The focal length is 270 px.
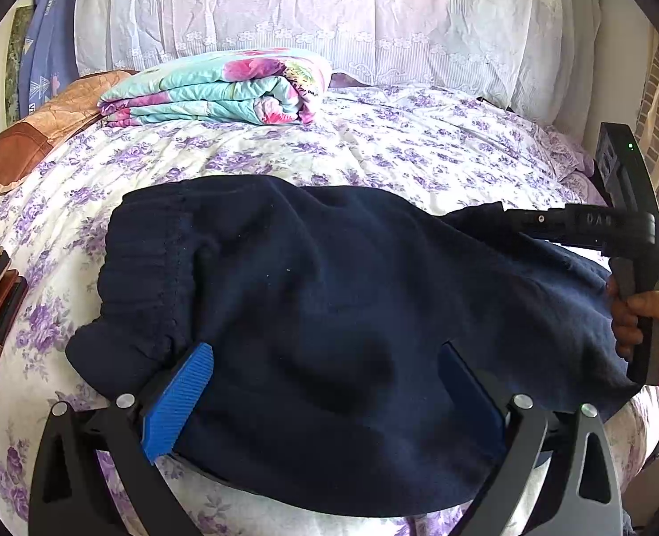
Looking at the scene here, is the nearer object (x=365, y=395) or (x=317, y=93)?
(x=365, y=395)

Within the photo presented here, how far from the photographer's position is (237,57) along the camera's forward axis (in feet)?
1.235

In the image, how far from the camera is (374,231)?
156 millimetres

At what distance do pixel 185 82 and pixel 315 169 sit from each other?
0.316m

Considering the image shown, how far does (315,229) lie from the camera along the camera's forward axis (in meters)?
0.134

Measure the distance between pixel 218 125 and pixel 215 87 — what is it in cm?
7.7

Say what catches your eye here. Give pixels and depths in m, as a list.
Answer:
- raised pants [328, 332]: 0.118 m

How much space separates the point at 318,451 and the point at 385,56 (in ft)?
2.882

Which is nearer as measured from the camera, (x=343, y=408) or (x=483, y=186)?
(x=343, y=408)

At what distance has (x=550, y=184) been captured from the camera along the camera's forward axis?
563 millimetres

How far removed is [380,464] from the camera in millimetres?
84

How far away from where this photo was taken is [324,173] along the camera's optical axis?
26.3 cm

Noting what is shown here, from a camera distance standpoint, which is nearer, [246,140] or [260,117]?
[246,140]

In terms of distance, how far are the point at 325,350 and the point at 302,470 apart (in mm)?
52

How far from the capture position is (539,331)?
5.91 inches

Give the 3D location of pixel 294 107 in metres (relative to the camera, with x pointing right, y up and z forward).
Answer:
(-0.055, 0.258, 0.381)

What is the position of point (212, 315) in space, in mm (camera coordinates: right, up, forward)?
(-50, -21, 109)

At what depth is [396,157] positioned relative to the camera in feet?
1.266
